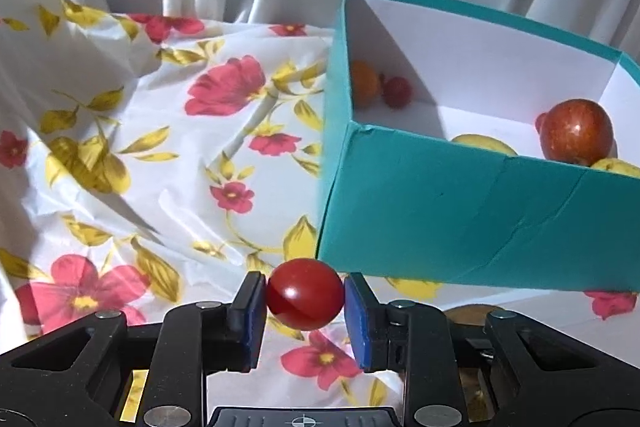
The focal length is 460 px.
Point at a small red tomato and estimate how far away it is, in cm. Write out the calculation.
Location: (305, 302)
Opposite edges: (305, 258), (305, 331)
Size in the image = 331 − 258 = 73 px
Physical size ≈ 2.2 cm
Depth = focal length × physical size / size in the image = 460 × 2.2 / 73 = 13.9 cm
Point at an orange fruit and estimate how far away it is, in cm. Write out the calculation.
Location: (364, 79)
Opposite edges: (363, 61), (367, 106)
Size in the image = √((367 − 363)² + (106 − 61)²) = 45 px
Physical size ≈ 3.9 cm
Depth = focal length × physical size / size in the image = 460 × 3.9 / 45 = 39.9 cm
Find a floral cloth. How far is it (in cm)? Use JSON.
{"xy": [56, 161], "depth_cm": 26.2}
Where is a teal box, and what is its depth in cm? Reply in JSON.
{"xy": [497, 222], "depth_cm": 23.3}
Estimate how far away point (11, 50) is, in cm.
30.1
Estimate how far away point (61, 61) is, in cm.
33.9
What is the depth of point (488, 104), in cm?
41.8
